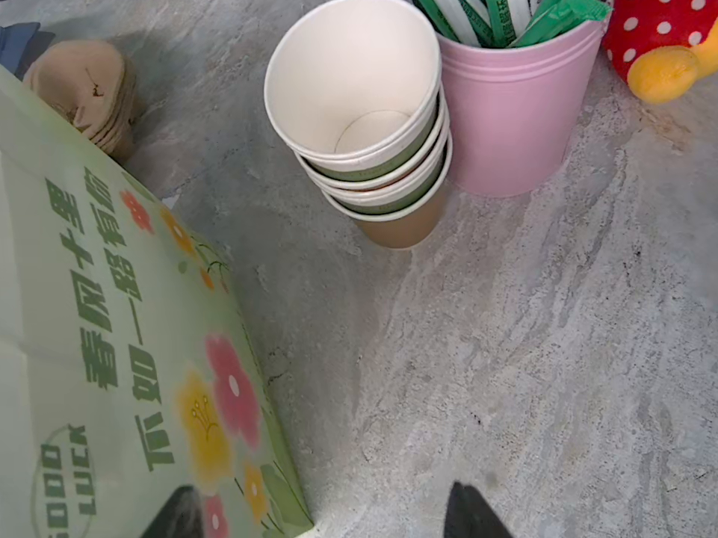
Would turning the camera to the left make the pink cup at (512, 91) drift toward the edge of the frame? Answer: Yes
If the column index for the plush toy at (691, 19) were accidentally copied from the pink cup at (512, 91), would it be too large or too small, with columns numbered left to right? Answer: Too small
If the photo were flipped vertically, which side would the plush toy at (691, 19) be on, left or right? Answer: Right
